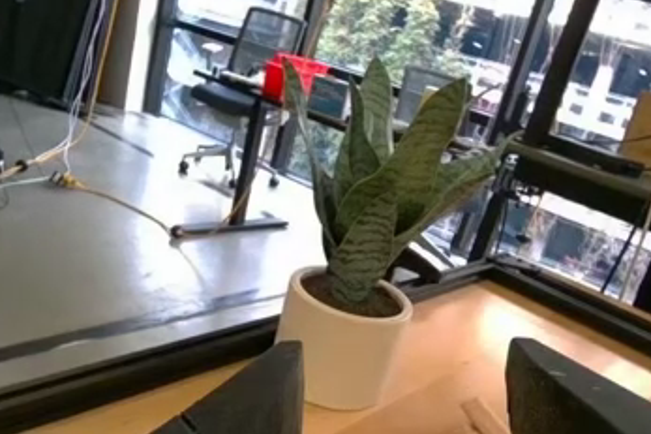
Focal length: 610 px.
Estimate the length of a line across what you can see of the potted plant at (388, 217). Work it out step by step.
Actual span ≈ 23.0 cm
Edges: (383, 385), (392, 85)
Span in pixels = √((392 - 383)² + (385 - 85)²) = 300 px
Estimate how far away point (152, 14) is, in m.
4.63
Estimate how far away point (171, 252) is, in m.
2.76
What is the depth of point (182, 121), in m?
4.87
